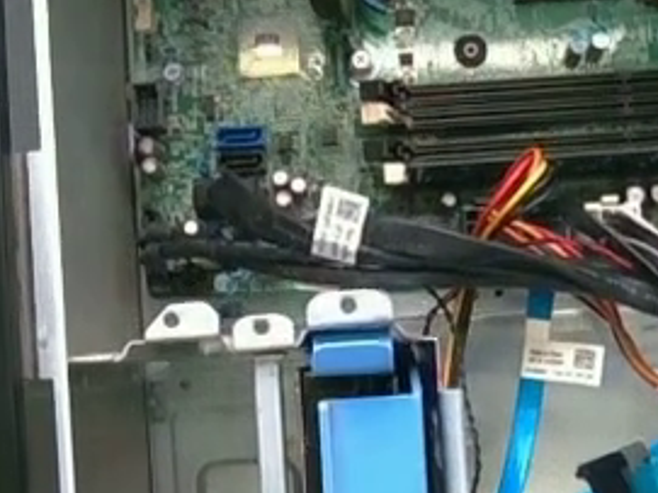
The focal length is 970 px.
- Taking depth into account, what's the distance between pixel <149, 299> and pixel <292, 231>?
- 0.093 m
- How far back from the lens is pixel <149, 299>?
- It's roughly 0.345 m from the lens.
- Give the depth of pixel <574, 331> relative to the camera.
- Around 0.296 m.
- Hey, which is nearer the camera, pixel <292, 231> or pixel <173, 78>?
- Pixel <292, 231> is in front.
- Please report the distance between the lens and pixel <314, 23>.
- It's about 0.346 m away.
